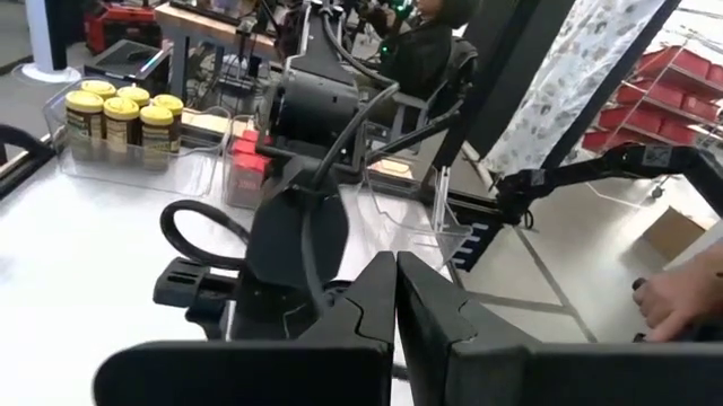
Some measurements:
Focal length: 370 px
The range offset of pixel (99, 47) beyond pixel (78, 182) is 6.8 ft.
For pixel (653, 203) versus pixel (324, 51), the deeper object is pixel (653, 203).
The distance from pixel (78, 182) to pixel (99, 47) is 9.1 ft.
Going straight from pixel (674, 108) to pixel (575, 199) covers 4.6 ft.
